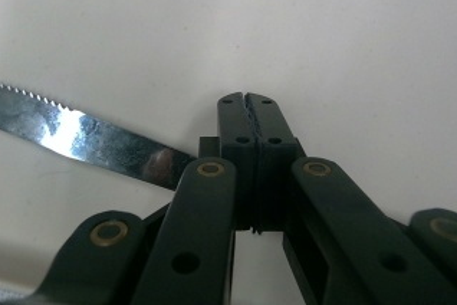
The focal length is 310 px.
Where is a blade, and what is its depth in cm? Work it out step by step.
Pixel: (16, 111)
Edges: (45, 146), (61, 105)
Size in the image = sqrt((61 - 45)^2 + (146 - 105)^2) = 44 px
Real size ≈ 1.5 cm
Depth = focal length * real size / size in the image = 310 * 1.5 / 44 = 10.6 cm
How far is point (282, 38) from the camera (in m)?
0.109
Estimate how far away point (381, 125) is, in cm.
11.3
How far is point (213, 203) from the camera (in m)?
0.064
